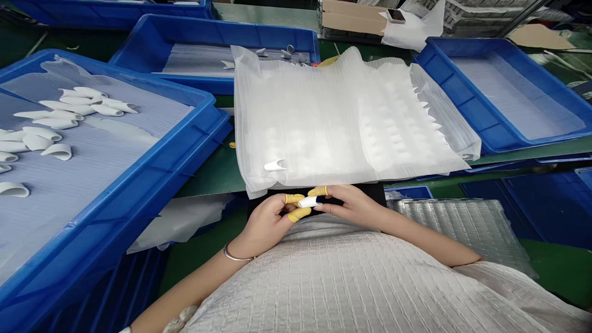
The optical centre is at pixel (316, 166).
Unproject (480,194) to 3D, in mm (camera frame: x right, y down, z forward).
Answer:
(1479, 338, 1302)

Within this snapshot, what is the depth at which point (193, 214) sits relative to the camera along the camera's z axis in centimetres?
69.1

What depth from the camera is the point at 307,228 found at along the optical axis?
0.988 ft

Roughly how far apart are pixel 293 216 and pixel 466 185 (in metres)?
1.773

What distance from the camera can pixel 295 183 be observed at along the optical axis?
0.242 metres

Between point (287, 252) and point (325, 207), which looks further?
point (325, 207)

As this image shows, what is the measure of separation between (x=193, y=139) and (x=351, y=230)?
1.308 feet

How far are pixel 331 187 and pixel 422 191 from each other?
3.328ft

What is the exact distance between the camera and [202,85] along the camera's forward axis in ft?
1.375

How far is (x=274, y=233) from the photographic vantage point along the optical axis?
0.215 meters

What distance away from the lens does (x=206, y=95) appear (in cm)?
28.6

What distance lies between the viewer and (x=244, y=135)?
0.854 feet

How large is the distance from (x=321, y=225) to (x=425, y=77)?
55.8 centimetres

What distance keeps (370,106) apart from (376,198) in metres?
0.330

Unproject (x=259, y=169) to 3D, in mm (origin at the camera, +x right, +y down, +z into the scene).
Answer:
(-101, 7, 251)

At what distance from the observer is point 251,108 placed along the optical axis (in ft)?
0.944

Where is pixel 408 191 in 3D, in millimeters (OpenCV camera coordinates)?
(637, 234, 1011)

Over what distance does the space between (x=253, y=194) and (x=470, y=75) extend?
0.916 metres

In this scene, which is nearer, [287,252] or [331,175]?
[287,252]

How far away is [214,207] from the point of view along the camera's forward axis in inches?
27.04
